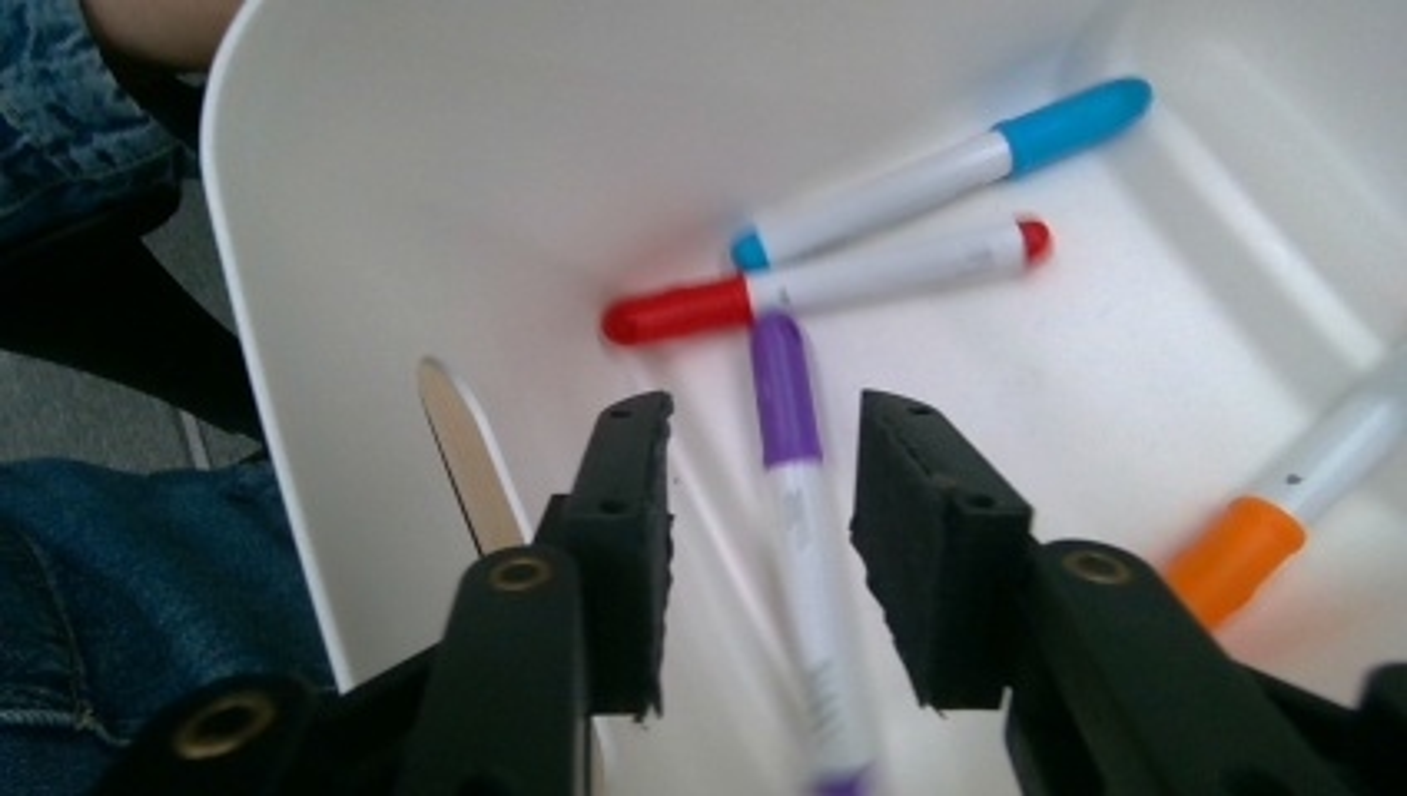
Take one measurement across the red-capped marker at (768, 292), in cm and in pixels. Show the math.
Actual size ≈ 13.3 cm
Edges: (601, 324), (1048, 241)
Apparent size = √((1048 - 601)² + (324 - 241)²) = 455 px
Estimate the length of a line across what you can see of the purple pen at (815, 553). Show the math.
Actual size ≈ 1.5 cm
Edges: (785, 558), (838, 550)
Apparent size = √((838 - 785)² + (558 - 550)²) = 54 px
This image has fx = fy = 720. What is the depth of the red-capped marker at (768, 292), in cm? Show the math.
Distance from the camera = focal length × actual size / apparent size = 720 × 13.3 / 455 = 21.0 cm
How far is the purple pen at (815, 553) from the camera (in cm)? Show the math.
Distance from the camera = focal length × actual size / apparent size = 720 × 1.5 / 54 = 20.0 cm
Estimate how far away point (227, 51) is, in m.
0.099
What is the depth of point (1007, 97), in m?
0.214
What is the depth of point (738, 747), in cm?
19.0
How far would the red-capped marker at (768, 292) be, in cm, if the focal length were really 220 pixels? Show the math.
Distance from the camera = focal length × actual size / apparent size = 220 × 13.3 / 455 = 6.4 cm
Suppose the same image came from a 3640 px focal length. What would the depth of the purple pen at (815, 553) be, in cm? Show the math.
Distance from the camera = focal length × actual size / apparent size = 3640 × 1.5 / 54 = 101.1 cm
